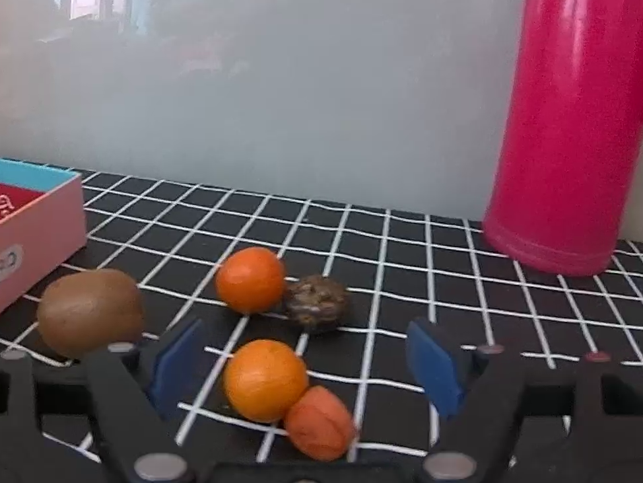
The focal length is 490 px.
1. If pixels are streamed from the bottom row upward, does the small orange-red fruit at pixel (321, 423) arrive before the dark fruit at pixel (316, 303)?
Yes.
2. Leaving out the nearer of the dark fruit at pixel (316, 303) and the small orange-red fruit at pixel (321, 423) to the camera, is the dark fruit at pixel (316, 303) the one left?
Yes.
